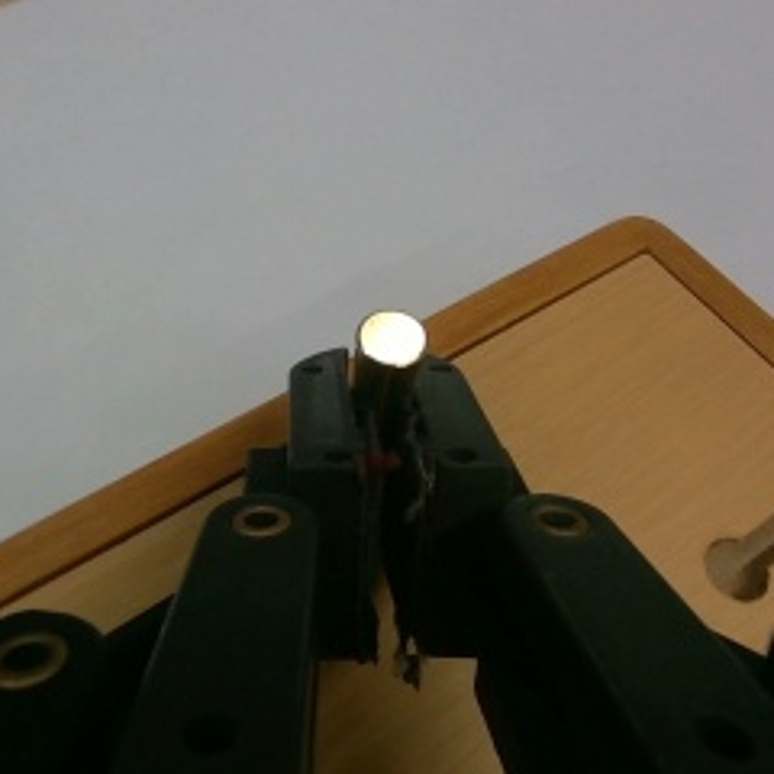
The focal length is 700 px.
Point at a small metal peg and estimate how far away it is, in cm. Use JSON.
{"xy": [388, 356], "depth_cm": 8.5}
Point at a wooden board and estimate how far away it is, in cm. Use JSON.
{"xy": [653, 401], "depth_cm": 15.1}
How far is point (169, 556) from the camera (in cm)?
11.8
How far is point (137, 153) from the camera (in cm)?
20.4
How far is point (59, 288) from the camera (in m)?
0.175
